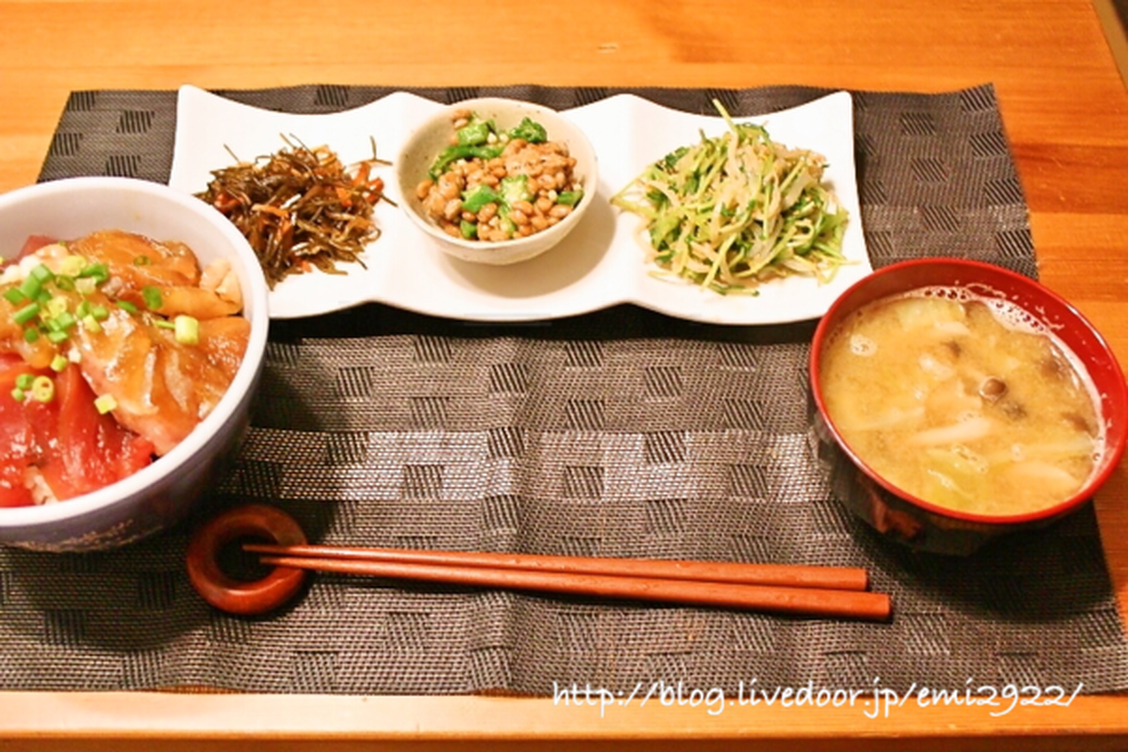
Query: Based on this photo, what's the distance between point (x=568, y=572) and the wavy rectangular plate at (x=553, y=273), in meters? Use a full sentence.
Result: Taking depth into account, point (x=568, y=572) and the wavy rectangular plate at (x=553, y=273) are 0.143 m apart.
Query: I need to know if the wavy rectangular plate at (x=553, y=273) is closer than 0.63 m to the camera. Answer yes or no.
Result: yes
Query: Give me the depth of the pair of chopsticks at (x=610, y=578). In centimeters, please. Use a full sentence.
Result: The estimated depth of the pair of chopsticks at (x=610, y=578) from the camera is 41.4 cm.
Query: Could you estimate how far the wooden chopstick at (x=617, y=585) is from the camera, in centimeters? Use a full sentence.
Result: The wooden chopstick at (x=617, y=585) is at a depth of 41.1 cm.
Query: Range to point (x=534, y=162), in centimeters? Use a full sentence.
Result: From where the picture was taken, point (x=534, y=162) is about 50.4 cm away.
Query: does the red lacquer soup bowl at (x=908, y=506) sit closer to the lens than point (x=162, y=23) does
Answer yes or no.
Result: yes
